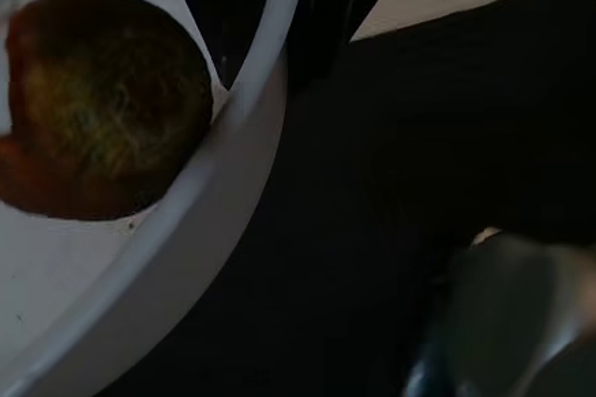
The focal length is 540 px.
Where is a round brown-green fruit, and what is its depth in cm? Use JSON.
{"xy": [108, 96], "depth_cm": 6.5}
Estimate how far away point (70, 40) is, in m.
0.066
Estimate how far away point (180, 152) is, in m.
0.069
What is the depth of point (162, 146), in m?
0.068
